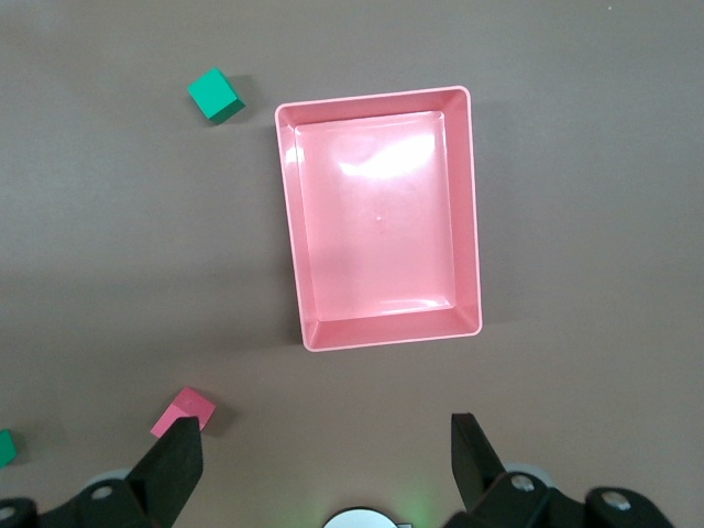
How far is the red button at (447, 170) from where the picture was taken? I can't answer that: there isn't a red button in the photo.
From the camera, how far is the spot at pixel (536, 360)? The spot at pixel (536, 360) sits about 27.0 inches away.
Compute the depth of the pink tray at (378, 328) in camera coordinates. Around 24.6 inches.
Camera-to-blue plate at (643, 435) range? The camera can't see the blue plate from here.
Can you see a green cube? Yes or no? Yes
